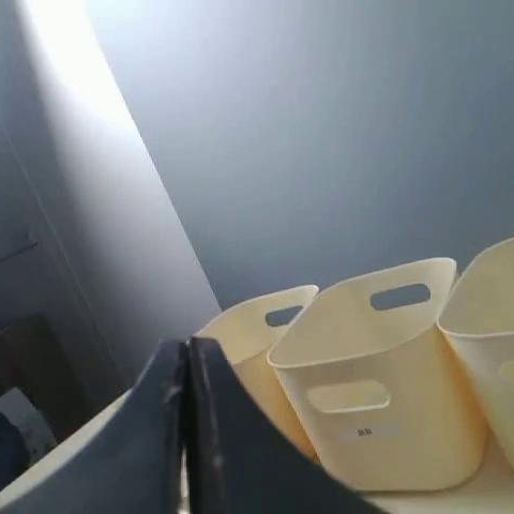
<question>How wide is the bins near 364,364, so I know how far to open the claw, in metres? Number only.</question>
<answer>0.16</answer>
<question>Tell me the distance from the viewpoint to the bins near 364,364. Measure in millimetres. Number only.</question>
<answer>471</answer>
